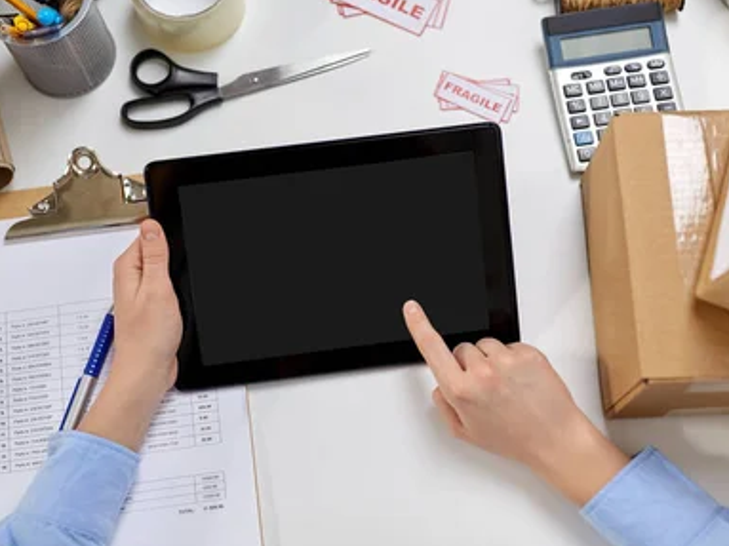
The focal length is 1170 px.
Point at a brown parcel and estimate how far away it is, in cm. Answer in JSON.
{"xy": [663, 276], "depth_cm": 74.4}
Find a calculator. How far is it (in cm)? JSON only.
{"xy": [608, 71], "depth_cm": 88.0}
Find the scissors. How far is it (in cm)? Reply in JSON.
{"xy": [208, 86], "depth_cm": 89.4}
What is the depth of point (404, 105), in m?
0.902
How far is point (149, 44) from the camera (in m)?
0.919
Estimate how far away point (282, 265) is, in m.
0.825
